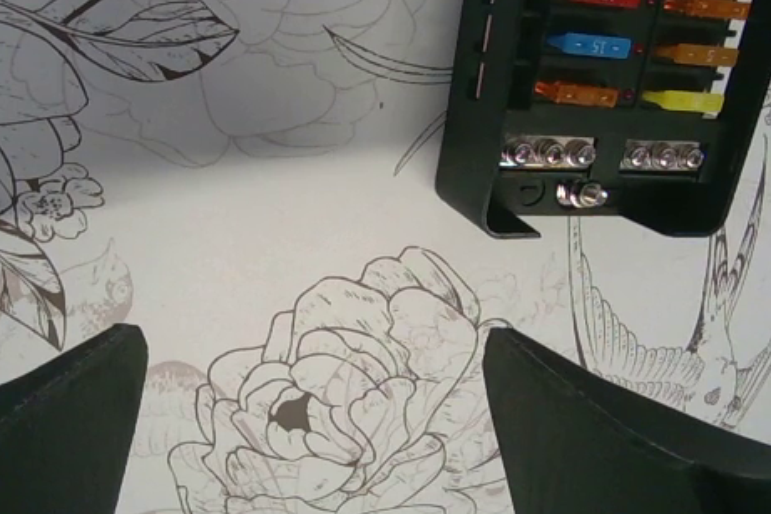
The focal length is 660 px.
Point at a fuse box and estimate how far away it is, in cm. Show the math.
Position in the image: (622, 35)
Edges: (456, 48), (763, 98)
Apparent size = sqrt((763 - 456)^2 + (98 - 48)^2) = 311 px
Real size ≈ 9.0 cm
Depth = focal length * real size / apparent size = 660 * 9.0 / 311 = 19.1 cm
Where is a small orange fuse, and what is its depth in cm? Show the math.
Position in the image: (559, 91)
Edges: (535, 90), (616, 99)
Apparent size = sqrt((616 - 535)^2 + (99 - 90)^2) = 81 px
Real size ≈ 2.2 cm
Depth = focal length * real size / apparent size = 660 * 2.2 / 81 = 17.9 cm
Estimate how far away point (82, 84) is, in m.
0.172
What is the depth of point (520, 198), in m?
0.203
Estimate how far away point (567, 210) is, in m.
0.207
